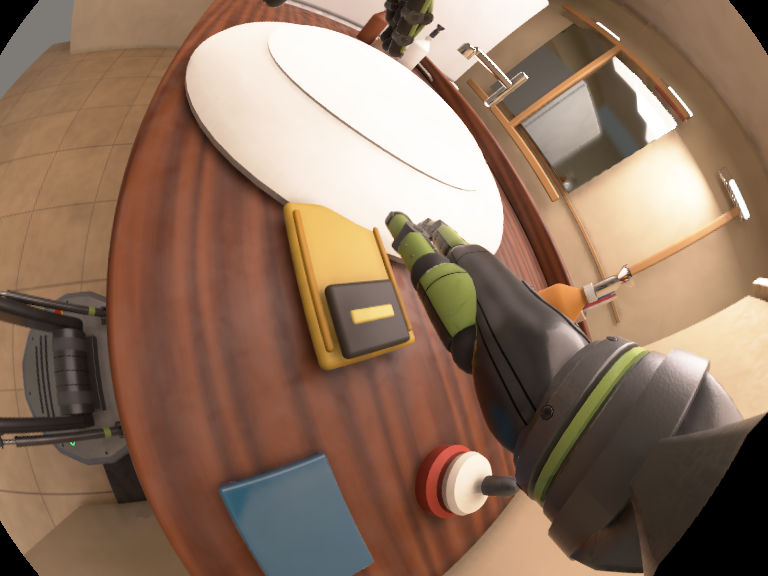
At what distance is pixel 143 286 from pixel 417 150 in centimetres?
41.5

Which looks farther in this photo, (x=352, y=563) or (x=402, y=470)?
(x=402, y=470)

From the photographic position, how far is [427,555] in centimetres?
21.1

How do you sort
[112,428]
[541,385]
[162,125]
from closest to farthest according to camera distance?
1. [541,385]
2. [162,125]
3. [112,428]

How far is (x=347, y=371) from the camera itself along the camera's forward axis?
26.3cm

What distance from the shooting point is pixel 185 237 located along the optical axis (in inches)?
8.18

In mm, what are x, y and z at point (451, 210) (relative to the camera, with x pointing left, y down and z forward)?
(-110, -127, 422)

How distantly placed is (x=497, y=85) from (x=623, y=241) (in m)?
1.642

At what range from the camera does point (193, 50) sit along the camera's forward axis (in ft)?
0.910

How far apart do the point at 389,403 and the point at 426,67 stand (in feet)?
4.590

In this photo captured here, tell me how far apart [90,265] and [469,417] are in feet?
4.478

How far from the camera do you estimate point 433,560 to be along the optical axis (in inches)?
8.29

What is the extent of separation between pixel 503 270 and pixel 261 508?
23.7 centimetres

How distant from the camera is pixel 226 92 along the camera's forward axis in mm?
250

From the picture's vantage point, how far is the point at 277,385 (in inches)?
8.50

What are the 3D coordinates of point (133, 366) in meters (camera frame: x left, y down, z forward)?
(0.199, 0.062, 0.143)

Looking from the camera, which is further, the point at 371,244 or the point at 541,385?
the point at 371,244

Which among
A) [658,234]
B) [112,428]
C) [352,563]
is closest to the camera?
[352,563]

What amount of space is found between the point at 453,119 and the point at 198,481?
87.5 centimetres

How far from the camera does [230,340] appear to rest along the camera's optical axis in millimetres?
206

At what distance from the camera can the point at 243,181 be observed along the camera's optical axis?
10.57 inches

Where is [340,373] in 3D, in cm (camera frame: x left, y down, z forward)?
(4.3, 8.5, 25.7)

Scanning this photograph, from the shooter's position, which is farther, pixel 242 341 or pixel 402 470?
pixel 402 470
